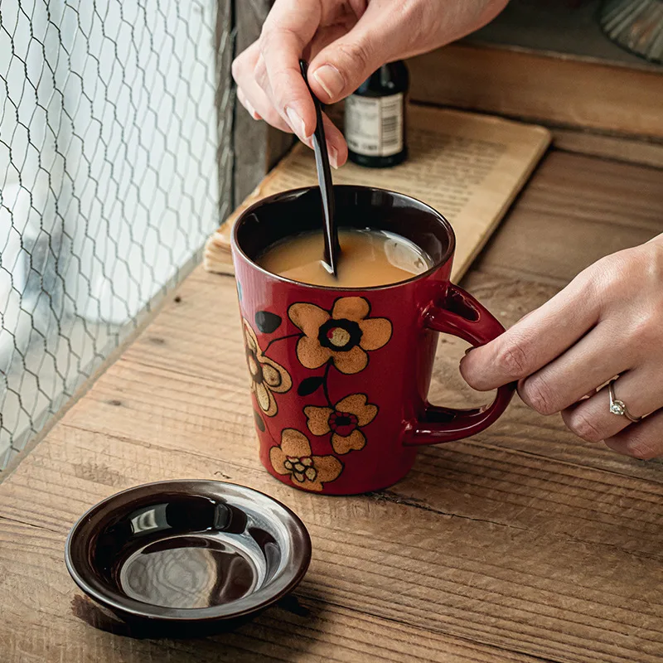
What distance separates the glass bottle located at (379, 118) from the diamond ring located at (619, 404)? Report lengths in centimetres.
It comes to 33.0 centimetres.
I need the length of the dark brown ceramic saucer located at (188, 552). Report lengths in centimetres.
Somewhere around 9.5 centimetres.
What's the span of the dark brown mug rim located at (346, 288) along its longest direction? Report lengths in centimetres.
I'd put the dark brown mug rim located at (346, 288) at 9.1 centimetres.
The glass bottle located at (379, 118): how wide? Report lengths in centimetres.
Somewhere near 3.7 centimetres.
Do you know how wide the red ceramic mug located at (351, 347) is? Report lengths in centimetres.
The red ceramic mug located at (351, 347): about 12.5 centimetres.
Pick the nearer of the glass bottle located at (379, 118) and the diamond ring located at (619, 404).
The diamond ring is the nearer one.
